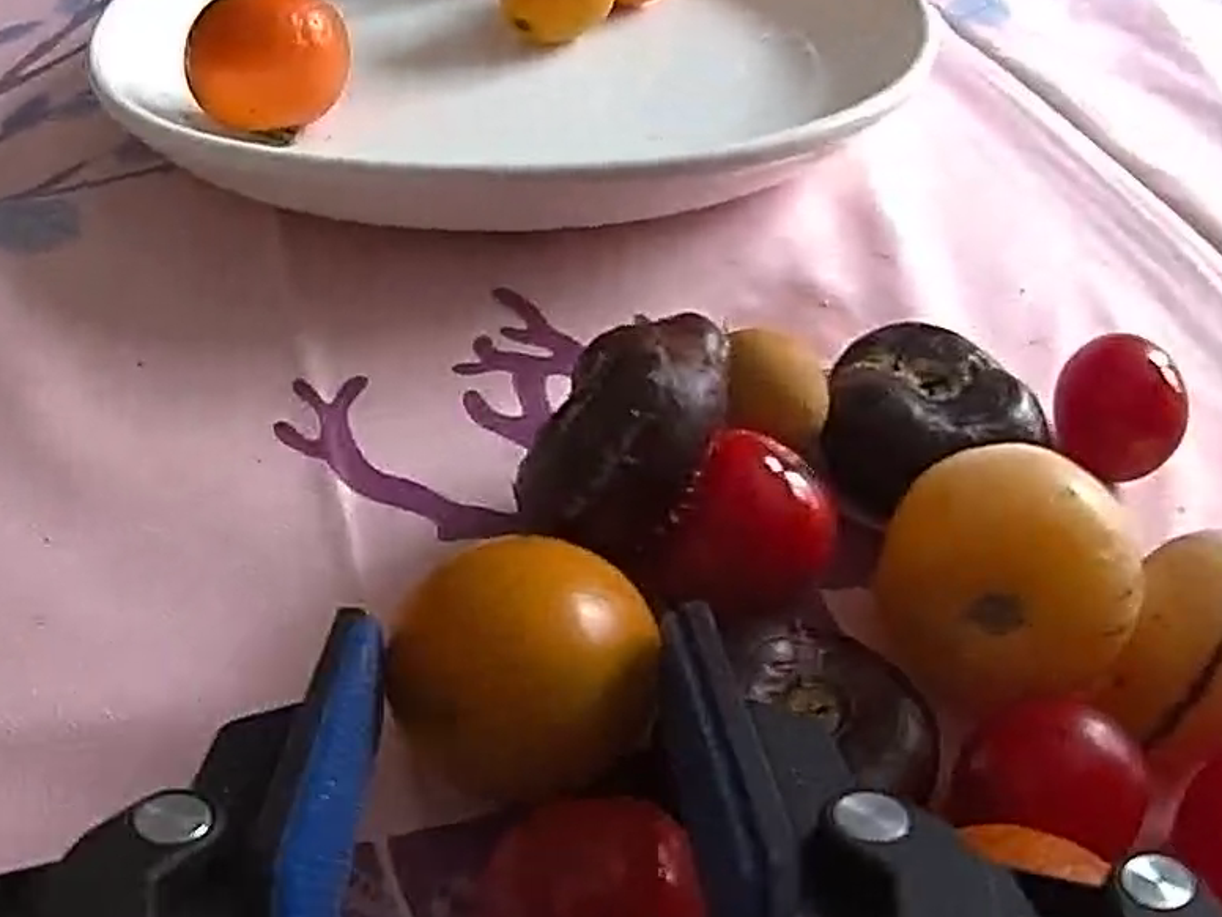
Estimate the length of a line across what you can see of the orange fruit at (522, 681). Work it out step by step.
Physical span ≈ 3.5 cm
Opposite edges: (516, 802), (530, 536)
Apparent span = √((530 - 516)² + (802 - 536)²) = 266 px
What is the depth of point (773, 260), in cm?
22.2
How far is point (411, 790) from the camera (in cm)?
13.5
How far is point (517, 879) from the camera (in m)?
0.106
